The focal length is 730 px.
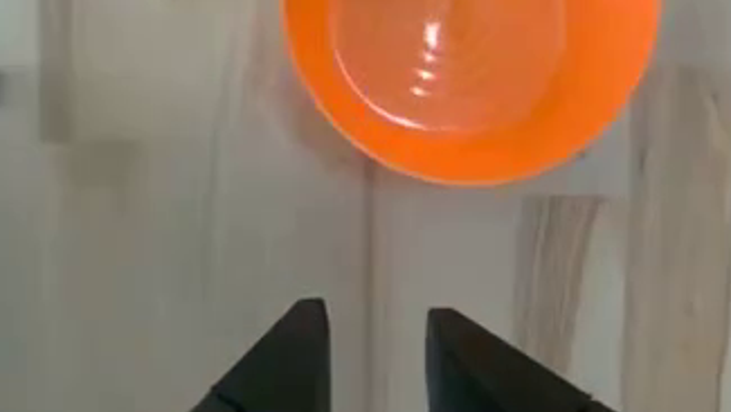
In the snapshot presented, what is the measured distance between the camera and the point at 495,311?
29.4 cm

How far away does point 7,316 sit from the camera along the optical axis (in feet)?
0.884

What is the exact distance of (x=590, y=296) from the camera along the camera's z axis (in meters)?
0.299

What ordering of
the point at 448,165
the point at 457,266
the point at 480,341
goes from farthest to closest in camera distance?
the point at 457,266, the point at 448,165, the point at 480,341

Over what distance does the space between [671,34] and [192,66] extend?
190 mm

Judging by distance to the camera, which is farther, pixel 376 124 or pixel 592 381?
pixel 592 381

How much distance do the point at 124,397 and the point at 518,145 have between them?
0.176m

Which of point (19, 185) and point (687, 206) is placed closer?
point (19, 185)

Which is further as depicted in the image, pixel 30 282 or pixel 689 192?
pixel 689 192

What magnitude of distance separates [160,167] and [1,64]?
7.1 centimetres

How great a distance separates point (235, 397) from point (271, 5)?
0.227 metres

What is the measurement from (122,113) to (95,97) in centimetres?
1.2

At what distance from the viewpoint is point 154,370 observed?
0.277 metres

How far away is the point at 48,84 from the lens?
0.879 feet

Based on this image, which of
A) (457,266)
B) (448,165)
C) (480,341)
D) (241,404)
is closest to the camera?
(241,404)

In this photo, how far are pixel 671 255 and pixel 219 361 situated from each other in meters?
0.186

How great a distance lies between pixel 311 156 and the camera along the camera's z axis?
282 millimetres

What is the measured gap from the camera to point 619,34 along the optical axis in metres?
0.252

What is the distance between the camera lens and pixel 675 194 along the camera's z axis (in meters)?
0.302

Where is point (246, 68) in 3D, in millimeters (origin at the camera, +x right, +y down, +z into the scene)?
(-46, -52, 277)

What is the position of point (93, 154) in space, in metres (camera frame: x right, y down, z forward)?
(-0.104, -0.020, 0.271)

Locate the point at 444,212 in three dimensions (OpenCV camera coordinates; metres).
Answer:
(0.030, 0.003, 0.289)

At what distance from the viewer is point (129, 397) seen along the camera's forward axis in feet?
0.908
